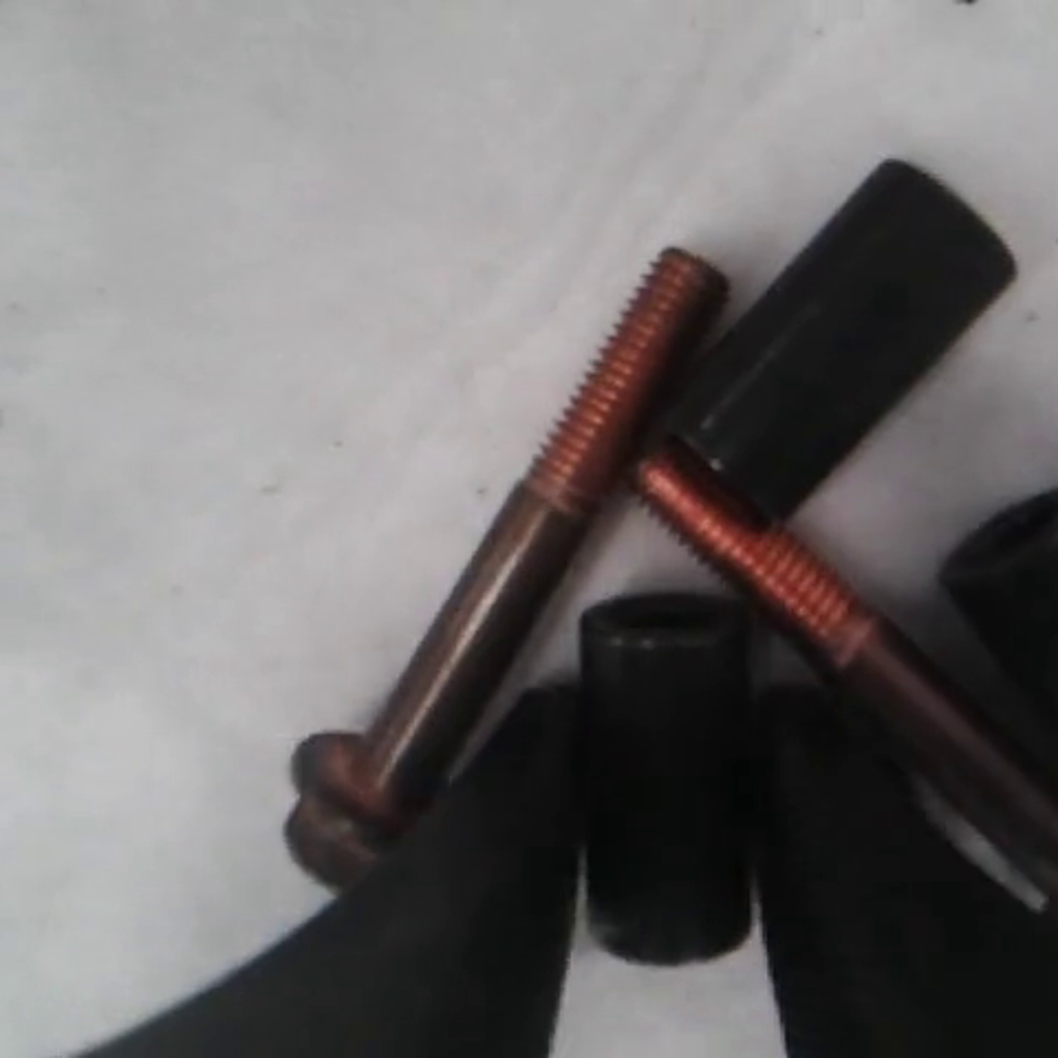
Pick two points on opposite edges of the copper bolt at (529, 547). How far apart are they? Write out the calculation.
Real size ≈ 7.0 cm
Endpoints: (300, 862), (723, 284)
Size in the image = sqrt((723 - 300)^2 + (862 - 284)^2) = 716 px
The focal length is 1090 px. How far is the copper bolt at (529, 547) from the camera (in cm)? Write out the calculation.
Distance from the camera = focal length * real size / size in the image = 1090 * 7.0 / 716 = 10.7 cm
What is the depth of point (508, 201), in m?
0.12
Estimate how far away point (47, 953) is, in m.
0.12
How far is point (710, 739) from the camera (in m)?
0.10
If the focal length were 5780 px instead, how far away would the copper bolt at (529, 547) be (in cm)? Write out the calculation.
Distance from the camera = focal length * real size / size in the image = 5780 * 7.0 / 716 = 56.5 cm
